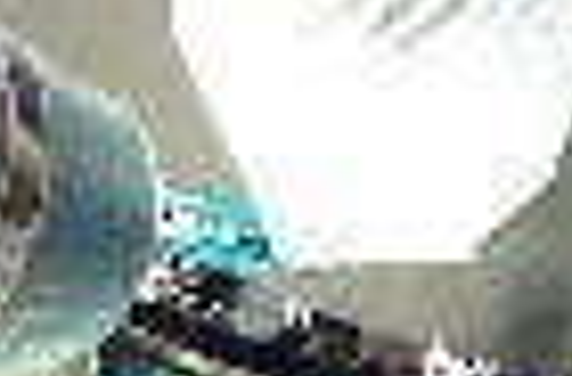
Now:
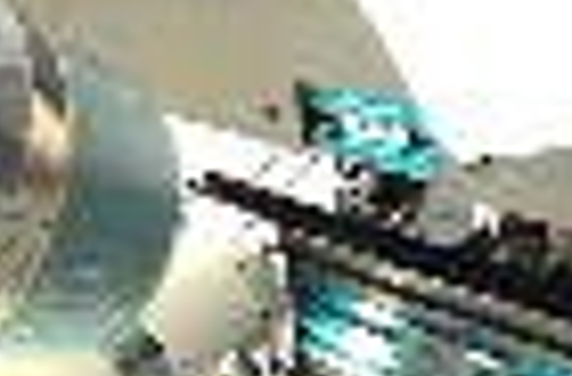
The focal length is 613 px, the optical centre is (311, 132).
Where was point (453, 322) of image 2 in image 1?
out of view
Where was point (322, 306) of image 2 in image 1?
out of view
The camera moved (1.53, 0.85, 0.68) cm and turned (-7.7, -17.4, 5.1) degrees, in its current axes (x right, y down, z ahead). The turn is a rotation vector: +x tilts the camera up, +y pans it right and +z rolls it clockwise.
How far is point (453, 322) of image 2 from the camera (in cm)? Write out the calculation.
Match in image 1: out of view, so can't triangulate
Depth ≈ 44.5 cm
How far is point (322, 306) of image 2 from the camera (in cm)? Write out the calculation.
Match in image 1: out of view, so can't triangulate
Depth ≈ 53.1 cm
